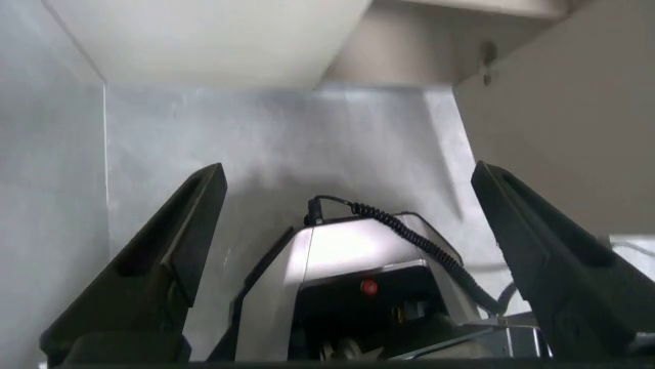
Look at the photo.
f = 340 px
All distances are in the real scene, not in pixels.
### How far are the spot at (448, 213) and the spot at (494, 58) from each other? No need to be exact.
42 centimeters

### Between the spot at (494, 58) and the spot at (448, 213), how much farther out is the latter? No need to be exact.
18 centimeters

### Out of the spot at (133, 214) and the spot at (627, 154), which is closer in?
the spot at (627, 154)

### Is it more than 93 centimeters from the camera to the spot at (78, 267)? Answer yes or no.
no

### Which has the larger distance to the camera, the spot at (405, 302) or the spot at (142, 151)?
the spot at (142, 151)

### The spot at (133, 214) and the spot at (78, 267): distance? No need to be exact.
16 centimeters

